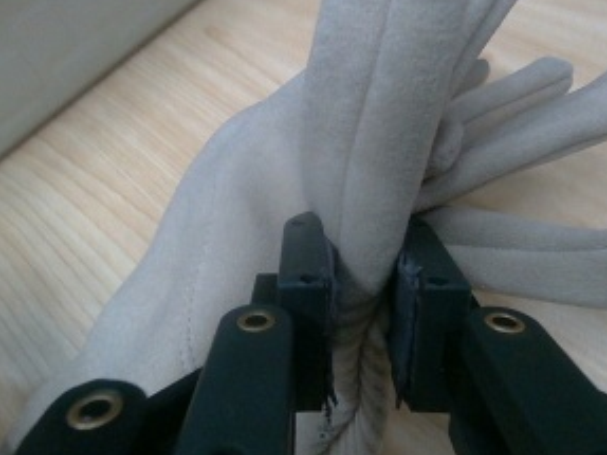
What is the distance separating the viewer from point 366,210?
85 mm

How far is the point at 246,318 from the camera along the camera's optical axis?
0.237 feet

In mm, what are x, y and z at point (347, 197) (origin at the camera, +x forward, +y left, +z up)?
(87, -8, 6)

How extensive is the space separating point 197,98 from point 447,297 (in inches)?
7.38

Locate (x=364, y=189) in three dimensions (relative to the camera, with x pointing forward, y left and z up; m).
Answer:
(0.084, -0.011, 0.007)

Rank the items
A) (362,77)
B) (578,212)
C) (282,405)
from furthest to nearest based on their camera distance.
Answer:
(578,212) > (362,77) > (282,405)

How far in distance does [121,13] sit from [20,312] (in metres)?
0.153

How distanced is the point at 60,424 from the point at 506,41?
0.752ft

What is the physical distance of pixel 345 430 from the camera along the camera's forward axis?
0.361 ft

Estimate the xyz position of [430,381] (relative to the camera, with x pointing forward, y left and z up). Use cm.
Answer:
(7.8, -2.2, -2.6)

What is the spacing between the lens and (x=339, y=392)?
0.343 ft

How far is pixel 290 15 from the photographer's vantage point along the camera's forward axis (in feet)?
0.818

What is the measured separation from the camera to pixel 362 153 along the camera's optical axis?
82mm

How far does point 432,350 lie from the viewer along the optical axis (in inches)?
3.01

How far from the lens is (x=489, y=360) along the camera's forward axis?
6.2 cm

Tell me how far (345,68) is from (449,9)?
0.019m

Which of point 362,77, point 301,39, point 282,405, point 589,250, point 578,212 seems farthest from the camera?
point 301,39

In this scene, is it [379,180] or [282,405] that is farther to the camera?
[379,180]

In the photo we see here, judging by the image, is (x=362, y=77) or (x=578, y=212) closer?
(x=362, y=77)

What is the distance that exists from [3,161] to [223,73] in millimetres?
118

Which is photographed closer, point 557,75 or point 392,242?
point 392,242

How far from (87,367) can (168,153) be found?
99 millimetres

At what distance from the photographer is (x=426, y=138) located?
0.079m
